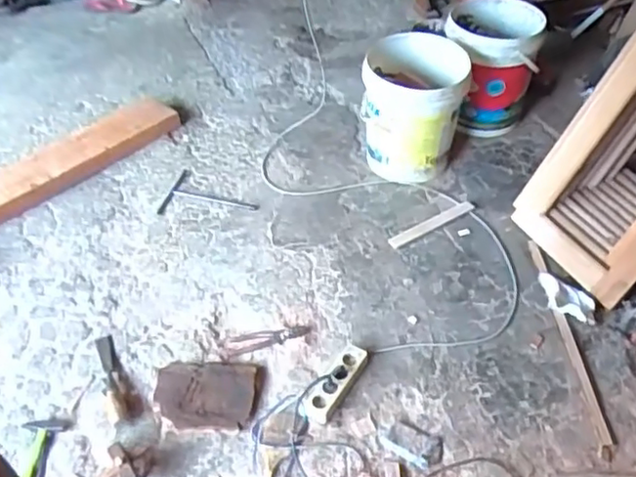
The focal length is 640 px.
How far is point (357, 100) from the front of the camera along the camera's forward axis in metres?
2.397

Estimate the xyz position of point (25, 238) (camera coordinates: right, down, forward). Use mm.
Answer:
(-814, 1, 1842)

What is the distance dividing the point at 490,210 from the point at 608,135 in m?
0.392

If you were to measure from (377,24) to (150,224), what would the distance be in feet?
4.022

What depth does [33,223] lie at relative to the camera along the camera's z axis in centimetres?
187.6

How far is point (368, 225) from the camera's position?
6.179 ft

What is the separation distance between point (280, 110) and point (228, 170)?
0.355 meters

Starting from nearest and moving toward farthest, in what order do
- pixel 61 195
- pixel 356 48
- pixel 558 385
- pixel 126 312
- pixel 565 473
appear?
pixel 565 473 → pixel 558 385 → pixel 126 312 → pixel 61 195 → pixel 356 48

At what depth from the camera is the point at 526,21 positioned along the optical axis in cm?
204.4

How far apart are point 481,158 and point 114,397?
4.333 ft

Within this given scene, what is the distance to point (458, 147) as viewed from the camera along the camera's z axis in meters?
2.244

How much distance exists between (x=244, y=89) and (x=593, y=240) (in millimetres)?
1302

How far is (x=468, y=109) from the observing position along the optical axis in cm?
213.0

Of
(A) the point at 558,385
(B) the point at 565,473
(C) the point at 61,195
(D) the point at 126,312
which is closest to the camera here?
(B) the point at 565,473

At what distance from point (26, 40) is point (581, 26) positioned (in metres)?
2.137

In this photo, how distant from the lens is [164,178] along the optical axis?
2.047m

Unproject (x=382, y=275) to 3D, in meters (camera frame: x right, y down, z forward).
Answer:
(0.178, 0.101, 1.761)

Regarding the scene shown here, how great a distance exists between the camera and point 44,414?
1.514 metres

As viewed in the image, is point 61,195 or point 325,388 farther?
point 61,195

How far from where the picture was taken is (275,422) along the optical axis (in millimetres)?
1450

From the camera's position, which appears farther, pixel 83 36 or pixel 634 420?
pixel 83 36

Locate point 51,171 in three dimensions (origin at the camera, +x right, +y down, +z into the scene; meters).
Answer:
(-0.778, -0.196, 1.925)

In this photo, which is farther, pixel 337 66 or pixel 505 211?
pixel 337 66
